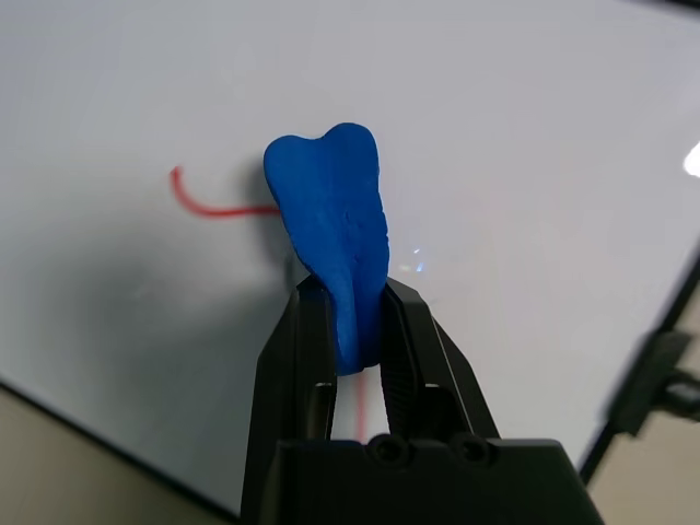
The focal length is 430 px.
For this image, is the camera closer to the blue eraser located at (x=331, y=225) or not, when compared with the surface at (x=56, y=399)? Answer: yes
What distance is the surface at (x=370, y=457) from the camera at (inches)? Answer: about 2.5 inches
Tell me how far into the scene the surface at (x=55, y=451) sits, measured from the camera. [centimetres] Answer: about 17.9 centimetres
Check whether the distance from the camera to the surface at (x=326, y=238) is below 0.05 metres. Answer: no
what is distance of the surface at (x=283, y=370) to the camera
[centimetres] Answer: about 8.4 centimetres
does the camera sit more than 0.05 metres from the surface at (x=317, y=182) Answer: yes
